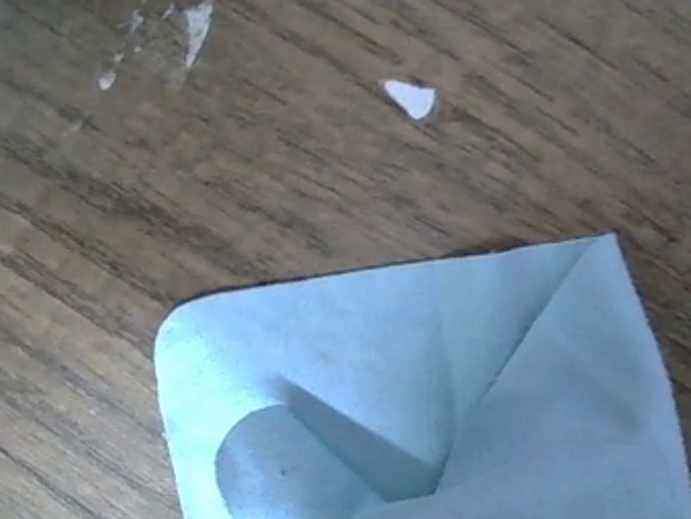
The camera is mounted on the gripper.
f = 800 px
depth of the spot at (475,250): 4.9 inches
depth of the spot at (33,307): 5.7 inches
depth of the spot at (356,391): 5.1 inches
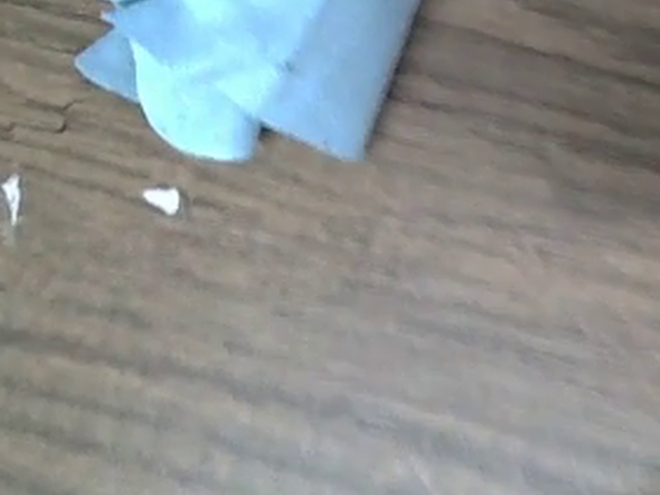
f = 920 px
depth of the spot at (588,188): 6.4 inches
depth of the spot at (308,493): 7.5 inches
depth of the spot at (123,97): 7.8 inches
